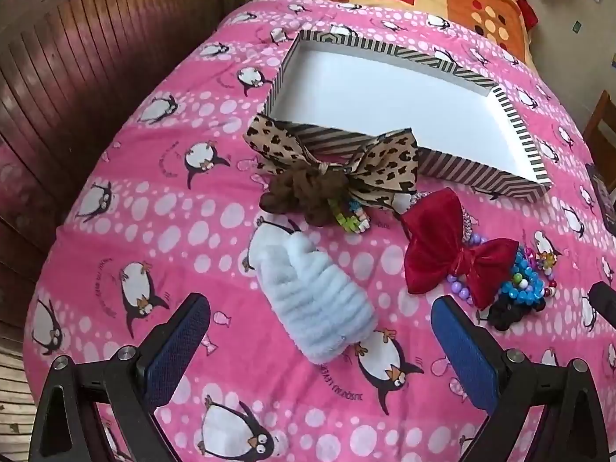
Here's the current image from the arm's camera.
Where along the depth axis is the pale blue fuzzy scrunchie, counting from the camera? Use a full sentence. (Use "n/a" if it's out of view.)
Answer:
The z-distance from the camera to the pale blue fuzzy scrunchie is 14.8 cm.
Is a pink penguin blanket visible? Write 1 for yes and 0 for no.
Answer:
1
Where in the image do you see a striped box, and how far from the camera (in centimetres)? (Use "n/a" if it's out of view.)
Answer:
(x=477, y=170), 23.0 cm
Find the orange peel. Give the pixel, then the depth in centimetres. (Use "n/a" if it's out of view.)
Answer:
n/a
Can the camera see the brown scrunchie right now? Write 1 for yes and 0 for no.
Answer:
1
